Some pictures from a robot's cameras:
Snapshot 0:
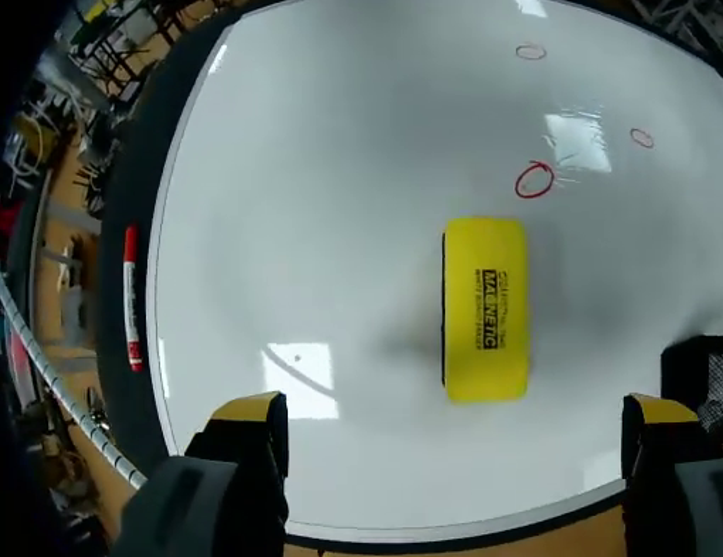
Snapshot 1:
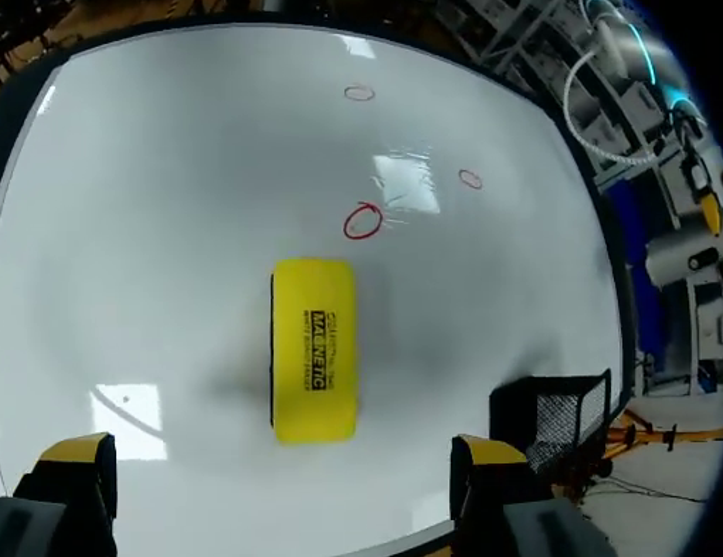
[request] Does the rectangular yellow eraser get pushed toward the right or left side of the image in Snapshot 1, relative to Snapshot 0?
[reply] left
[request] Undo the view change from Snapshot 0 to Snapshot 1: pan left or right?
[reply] left
